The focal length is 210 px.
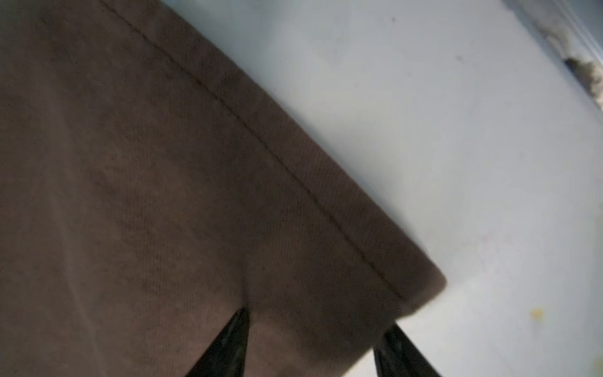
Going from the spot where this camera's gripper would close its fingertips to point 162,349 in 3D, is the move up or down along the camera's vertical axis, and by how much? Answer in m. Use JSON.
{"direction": "down", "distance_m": 0.020}

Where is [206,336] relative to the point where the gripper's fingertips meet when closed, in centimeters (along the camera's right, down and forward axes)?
(-4.6, 1.1, 0.5)

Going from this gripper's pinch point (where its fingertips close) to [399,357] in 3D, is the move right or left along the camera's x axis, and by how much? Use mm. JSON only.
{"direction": "right", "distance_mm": 30}

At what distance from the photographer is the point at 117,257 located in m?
0.10

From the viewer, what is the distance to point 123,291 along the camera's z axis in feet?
0.33

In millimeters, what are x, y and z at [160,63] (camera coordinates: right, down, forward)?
(-55, -47, 80)

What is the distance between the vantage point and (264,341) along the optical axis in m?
0.09

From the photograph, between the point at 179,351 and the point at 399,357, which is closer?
the point at 399,357

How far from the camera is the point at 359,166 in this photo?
3.26 inches

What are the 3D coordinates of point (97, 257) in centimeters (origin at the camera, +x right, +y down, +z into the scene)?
(-9.5, 2.6, 9.7)

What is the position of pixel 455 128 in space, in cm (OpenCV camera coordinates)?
(5.4, -2.2, 7.6)

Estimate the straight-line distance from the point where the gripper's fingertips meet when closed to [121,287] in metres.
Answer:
0.09

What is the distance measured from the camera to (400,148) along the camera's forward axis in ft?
0.26

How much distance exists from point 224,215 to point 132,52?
67 mm

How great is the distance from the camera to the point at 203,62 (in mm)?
80

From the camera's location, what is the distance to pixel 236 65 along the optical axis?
0.08 m

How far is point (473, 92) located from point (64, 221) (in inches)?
6.84

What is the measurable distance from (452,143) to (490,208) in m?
0.03

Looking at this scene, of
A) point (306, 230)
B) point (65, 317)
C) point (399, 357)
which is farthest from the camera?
point (65, 317)

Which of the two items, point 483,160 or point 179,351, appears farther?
point 179,351

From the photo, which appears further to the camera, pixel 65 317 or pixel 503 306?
pixel 65 317

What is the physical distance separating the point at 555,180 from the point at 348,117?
76 mm

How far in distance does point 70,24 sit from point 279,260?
0.12 m

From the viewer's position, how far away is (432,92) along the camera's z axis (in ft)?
0.24

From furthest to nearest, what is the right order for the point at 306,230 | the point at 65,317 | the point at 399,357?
the point at 65,317
the point at 306,230
the point at 399,357

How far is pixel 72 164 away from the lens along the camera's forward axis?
0.09 m

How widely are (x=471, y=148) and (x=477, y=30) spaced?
0.04 metres
